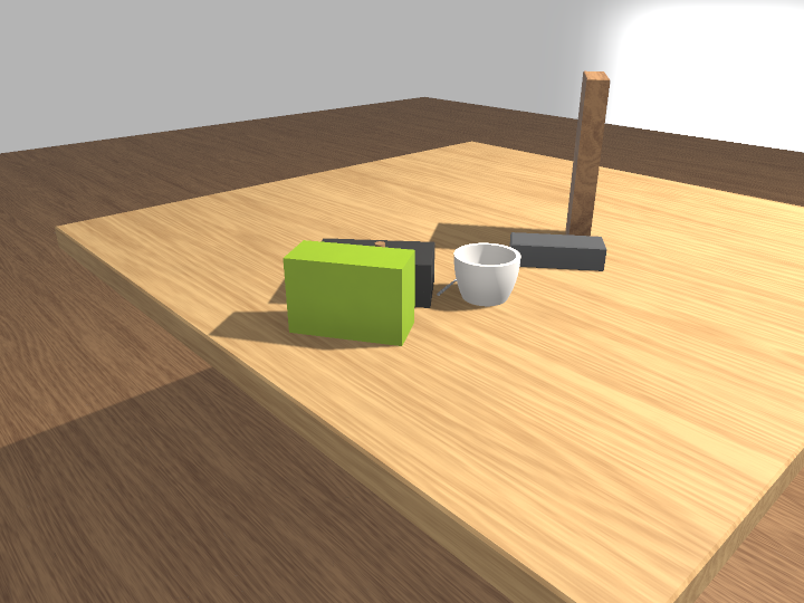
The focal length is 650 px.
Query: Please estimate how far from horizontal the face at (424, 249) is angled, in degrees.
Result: About 0°
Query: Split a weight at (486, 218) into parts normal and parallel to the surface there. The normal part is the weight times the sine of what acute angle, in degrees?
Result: About 90°
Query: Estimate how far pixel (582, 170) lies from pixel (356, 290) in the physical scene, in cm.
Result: About 31.5 cm
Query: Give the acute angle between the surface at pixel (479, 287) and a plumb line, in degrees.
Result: About 12°
